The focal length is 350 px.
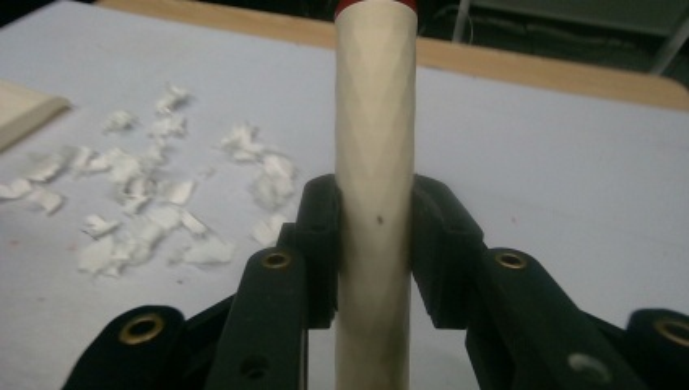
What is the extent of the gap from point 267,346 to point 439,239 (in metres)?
0.042

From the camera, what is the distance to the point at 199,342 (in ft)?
0.218

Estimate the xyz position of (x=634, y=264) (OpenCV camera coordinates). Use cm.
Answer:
(18.1, 4.3, 21.8)

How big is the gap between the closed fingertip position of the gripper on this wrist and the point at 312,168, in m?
0.172

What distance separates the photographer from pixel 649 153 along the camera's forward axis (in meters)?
0.277

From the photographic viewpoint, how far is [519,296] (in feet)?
0.205

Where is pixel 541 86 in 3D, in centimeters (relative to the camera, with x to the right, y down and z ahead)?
(20.4, -11.1, 36.2)

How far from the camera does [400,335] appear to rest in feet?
0.315

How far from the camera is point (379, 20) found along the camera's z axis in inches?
3.37

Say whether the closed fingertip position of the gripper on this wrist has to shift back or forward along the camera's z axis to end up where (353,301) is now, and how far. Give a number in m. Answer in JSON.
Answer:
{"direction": "back", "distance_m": 0.019}

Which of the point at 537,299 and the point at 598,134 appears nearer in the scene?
the point at 537,299

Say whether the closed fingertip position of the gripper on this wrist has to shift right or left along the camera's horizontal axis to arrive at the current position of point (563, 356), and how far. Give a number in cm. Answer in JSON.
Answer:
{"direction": "right", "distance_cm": 2.2}

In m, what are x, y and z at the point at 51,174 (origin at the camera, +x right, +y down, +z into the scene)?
(-0.237, -0.016, 0.284)

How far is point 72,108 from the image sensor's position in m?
0.343

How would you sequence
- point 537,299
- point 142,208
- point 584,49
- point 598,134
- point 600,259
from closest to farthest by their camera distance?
1. point 537,299
2. point 600,259
3. point 142,208
4. point 598,134
5. point 584,49

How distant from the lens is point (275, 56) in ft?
1.287

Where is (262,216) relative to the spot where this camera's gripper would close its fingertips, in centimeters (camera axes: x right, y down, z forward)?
(-6.6, 0.9, 13.7)

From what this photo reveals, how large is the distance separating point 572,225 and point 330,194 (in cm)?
21.5

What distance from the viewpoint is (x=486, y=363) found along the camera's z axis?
0.225 feet

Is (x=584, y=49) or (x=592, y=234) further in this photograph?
(x=584, y=49)

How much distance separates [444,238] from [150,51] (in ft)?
1.483

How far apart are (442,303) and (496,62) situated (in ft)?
1.296

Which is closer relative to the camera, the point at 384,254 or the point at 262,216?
the point at 384,254

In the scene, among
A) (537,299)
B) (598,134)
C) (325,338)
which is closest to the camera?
(537,299)

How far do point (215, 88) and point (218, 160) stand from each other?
10.7cm

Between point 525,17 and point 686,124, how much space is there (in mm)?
1387

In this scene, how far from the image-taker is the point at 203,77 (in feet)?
1.214
